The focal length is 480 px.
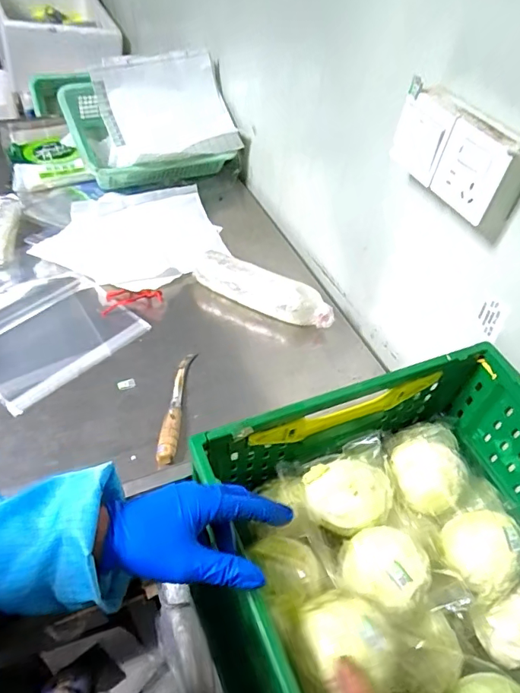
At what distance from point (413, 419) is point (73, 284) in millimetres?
622

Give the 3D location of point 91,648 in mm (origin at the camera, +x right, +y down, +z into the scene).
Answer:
(-390, 699, 1113)

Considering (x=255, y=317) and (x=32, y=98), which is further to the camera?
(x=32, y=98)

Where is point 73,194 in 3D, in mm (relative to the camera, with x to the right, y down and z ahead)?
(-404, -329, 1042)

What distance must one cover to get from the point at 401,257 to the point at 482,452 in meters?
0.338

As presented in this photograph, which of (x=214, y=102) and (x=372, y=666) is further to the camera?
(x=214, y=102)

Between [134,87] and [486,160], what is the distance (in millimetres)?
882

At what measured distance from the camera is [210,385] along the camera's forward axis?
752 mm

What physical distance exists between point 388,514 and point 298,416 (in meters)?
0.153

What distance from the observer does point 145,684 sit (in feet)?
3.561

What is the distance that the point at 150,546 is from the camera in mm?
337

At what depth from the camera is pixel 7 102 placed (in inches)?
62.37

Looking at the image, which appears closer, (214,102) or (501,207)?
(501,207)

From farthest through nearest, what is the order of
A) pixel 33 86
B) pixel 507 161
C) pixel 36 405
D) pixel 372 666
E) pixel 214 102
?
pixel 33 86
pixel 214 102
pixel 36 405
pixel 507 161
pixel 372 666

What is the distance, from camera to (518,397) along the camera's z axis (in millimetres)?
596

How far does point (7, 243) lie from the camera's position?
0.927 meters

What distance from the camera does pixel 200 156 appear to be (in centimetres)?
102.2

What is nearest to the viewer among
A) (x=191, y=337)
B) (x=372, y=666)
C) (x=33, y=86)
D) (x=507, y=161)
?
(x=372, y=666)

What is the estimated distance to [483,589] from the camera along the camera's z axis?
51.5 centimetres

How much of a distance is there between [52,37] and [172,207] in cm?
99.2

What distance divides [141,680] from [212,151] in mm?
1187

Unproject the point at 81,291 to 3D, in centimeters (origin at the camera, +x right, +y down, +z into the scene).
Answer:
(-31.5, -9.7, 85.0)

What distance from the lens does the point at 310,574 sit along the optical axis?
46.6 cm
